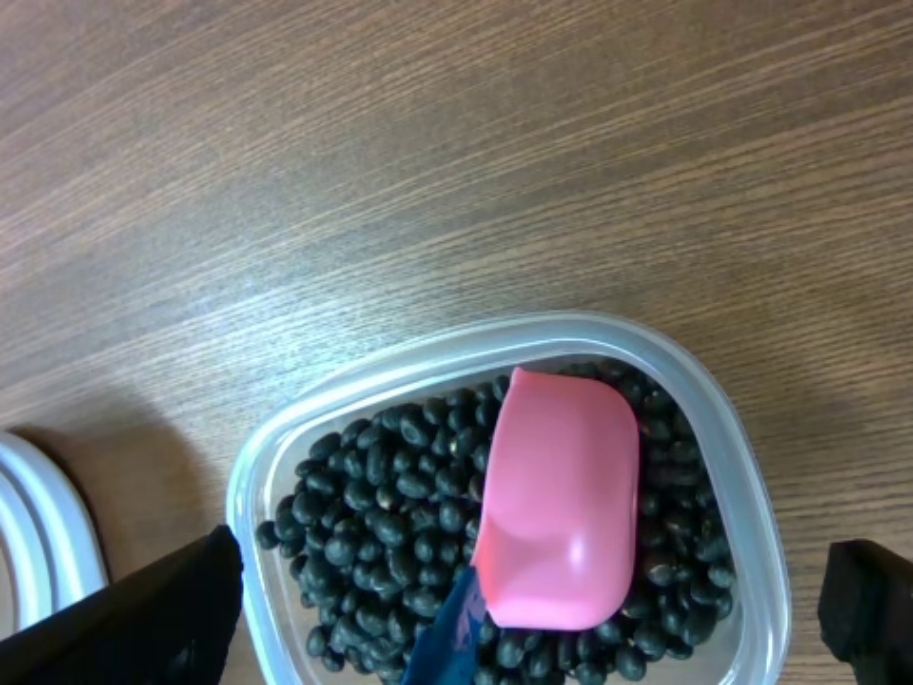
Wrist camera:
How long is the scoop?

That's around 0.067 m.

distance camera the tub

Its depth is about 0.145 m.

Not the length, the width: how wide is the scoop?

Around 0.042 m, I'd say.

